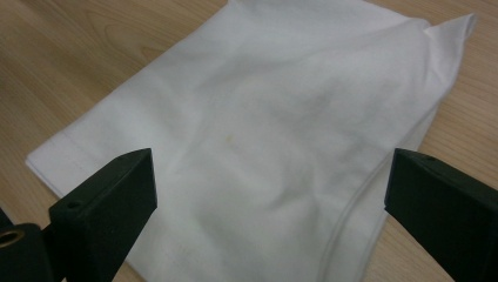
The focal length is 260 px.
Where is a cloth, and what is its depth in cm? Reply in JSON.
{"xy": [264, 135], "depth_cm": 16.0}
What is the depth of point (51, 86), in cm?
18.0
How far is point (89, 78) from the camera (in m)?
0.183
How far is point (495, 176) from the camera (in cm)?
14.8
